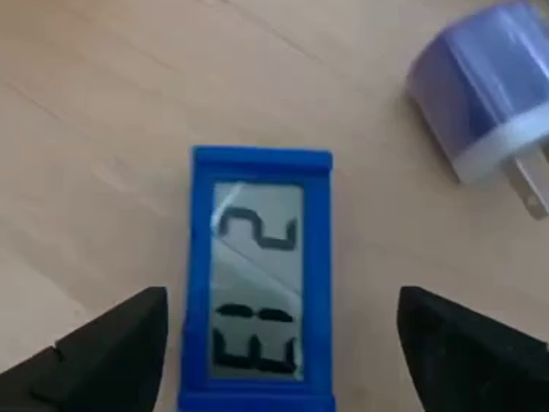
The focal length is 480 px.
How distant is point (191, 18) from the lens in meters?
0.146

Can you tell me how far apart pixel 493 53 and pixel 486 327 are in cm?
6.7

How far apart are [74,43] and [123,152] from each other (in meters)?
0.039

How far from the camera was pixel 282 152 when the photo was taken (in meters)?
0.117

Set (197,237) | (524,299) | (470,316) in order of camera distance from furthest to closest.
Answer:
(524,299)
(197,237)
(470,316)

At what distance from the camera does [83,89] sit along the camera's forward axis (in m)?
0.135

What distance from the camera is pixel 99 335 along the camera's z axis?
0.075 meters

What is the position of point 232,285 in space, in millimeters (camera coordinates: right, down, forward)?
(-10, 19, 110)

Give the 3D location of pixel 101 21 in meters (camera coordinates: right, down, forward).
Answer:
(-0.053, -0.056, 0.142)

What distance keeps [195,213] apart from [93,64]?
0.200 ft

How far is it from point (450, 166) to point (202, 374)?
0.089 m

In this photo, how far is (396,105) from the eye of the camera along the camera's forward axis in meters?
0.144

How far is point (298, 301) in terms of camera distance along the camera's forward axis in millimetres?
111

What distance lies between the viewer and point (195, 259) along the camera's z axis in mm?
110

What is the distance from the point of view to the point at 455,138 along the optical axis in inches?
4.94

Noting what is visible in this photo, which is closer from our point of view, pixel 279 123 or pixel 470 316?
pixel 470 316

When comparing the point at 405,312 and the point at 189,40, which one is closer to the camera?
the point at 405,312
